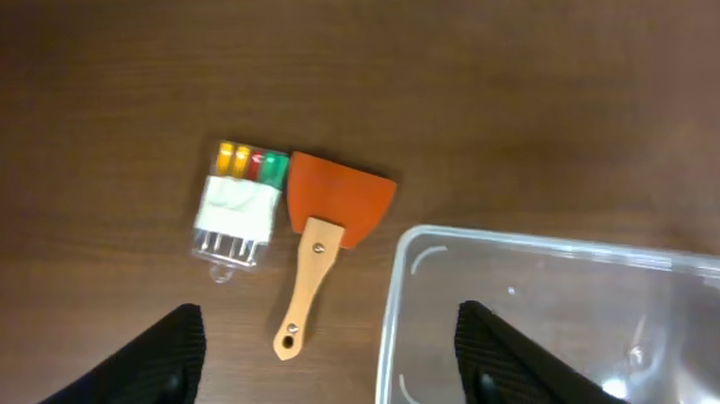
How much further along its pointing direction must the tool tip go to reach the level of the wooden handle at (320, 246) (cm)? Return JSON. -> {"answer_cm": 23.5}
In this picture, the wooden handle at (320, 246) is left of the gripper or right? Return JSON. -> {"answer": "left"}
